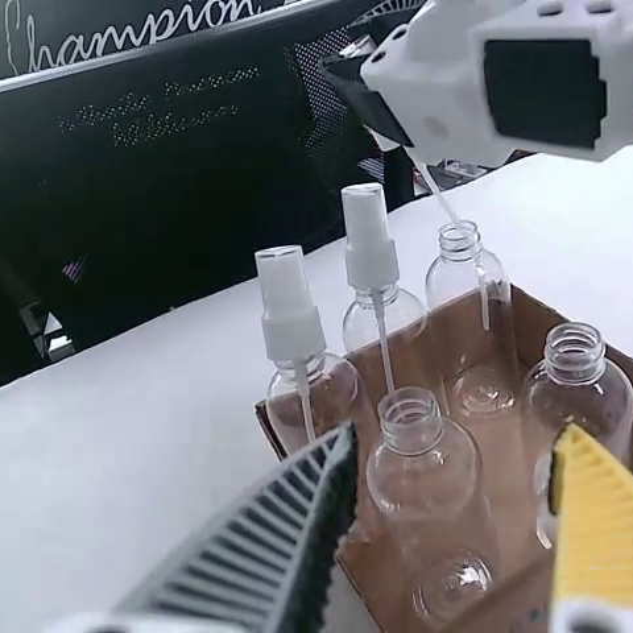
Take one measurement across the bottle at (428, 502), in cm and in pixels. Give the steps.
Physical size: about 3.5 cm
Endpoints: (383, 520), (482, 482)
Size in pixels = sqrt((482 - 383)^2 + (520 - 482)^2) = 106 px
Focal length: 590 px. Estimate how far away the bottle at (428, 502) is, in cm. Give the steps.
Depth = focal length * physical size / size in pixels = 590 * 3.5 / 106 = 19.5 cm
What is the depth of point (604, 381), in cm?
20.3
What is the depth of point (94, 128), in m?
0.500
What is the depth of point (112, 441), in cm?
37.4
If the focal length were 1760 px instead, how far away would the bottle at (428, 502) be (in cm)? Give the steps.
Depth = focal length * physical size / size in pixels = 1760 * 3.5 / 106 = 58.1 cm
